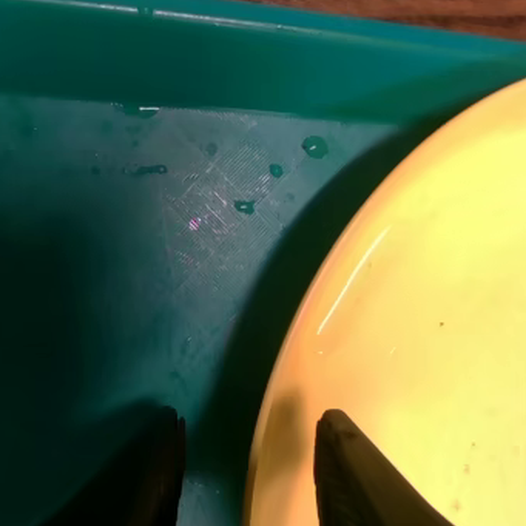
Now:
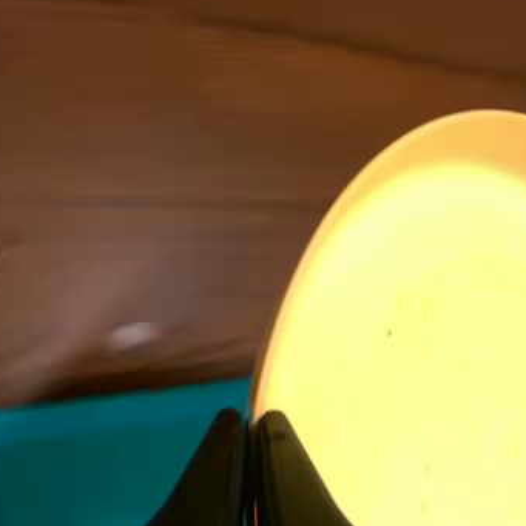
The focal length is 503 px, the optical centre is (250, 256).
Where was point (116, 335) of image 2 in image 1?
out of view
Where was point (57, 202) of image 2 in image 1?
out of view
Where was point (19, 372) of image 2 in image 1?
out of view
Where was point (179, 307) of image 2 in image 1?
out of view
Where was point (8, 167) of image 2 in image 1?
out of view
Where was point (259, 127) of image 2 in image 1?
out of view
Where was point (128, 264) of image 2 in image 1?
out of view
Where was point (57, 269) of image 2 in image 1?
out of view
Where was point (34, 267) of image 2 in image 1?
out of view
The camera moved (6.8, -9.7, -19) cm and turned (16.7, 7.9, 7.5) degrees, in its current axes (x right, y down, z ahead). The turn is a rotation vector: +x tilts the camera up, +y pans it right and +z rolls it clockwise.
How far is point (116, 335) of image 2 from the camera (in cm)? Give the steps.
Match in image 1: out of view, so can't triangulate
Estimated depth ≈ 31.7 cm
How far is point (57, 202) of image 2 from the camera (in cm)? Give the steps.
Match in image 1: out of view, so can't triangulate
Estimated depth ≈ 32.7 cm
